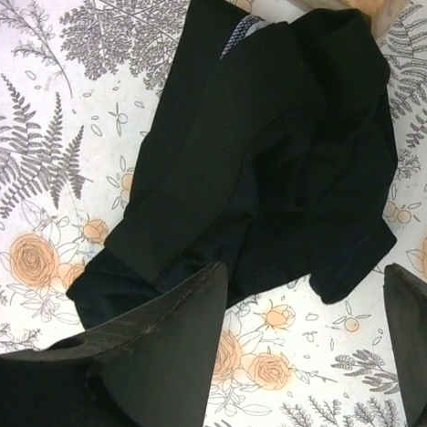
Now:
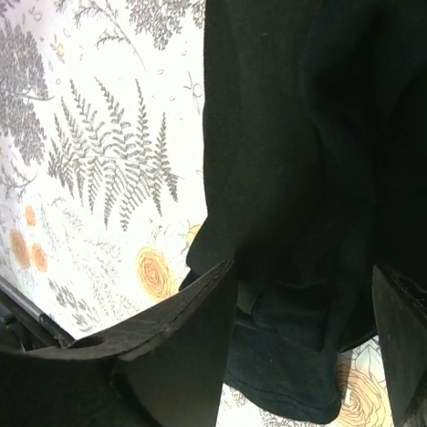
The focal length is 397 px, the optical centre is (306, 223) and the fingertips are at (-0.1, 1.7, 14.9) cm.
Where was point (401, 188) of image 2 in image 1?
[270, 212]
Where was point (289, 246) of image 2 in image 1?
[195, 240]
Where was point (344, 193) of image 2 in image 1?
[237, 211]
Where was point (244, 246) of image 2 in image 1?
[159, 236]
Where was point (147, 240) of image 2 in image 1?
[32, 228]
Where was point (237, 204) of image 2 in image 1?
[162, 208]
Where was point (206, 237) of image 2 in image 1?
[124, 230]
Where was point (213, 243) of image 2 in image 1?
[130, 234]
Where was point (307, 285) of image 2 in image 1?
[206, 263]
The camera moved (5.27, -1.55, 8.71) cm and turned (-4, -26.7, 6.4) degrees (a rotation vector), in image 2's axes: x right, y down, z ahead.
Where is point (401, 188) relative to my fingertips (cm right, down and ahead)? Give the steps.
Same point in image 1: (270, 212)
Lens distortion: small
Without the rotation = (270, 212) rotated by (4, 26.7, -6.4) degrees = (460, 175)
Shift in x = 460 - 401 = 59 px
Pixels from centre = 460 - 306 = 154 px
Depth = (focal length * move right - pixels from centre * move ahead) / shift = (397 * 5.27 - 154 * 8.71) / 59 = (2092.19 - 1341.34) / 59 = 750.85 / 59 = 12.7 cm
Right of the camera = (x - centre x) * depth / focal length = (401 - 306) * 12.7 / 397 = 3.0 cm
Down from the camera = (y - centre y) * depth / focal length = (188 - 223) * 12.7 / 397 = -1.1 cm
From the fingertips = (right, down, depth) - fingertips = (3.0, -1.1, 12.7) - (-0.1, 1.7, 14.9) = (3.1, -2.8, -2.2) cm
Between the fingers? no
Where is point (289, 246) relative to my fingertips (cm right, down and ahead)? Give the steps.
Same point in image 1: (195, 240)
Lens distortion: small
Without the rotation = (195, 240) rotated by (4, 26.7, -6.4) degrees = (384, 213)
Shift in x = 384 - 289 = 95 px
Pixels from centre = 384 - 306 = 78 px
Depth = (focal length * move right - pixels from centre * move ahead) / shift = (397 * 5.27 - 78 * 8.71) / 95 = (2092.19 - 679.38) / 95 = 1412.81 / 95 = 14.9 cm
Right of the camera = (x - centre x) * depth / focal length = (289 - 306) * 14.9 / 397 = -0.6 cm
Down from the camera = (y - centre y) * depth / focal length = (246 - 223) * 14.9 / 397 = 0.9 cm
From the fingertips = (right, down, depth) - fingertips = (-0.6, 0.9, 14.9) - (-0.1, 1.7, 14.9) = (-0.5, -0.8, 0.0) cm
Between the fingers? maybe
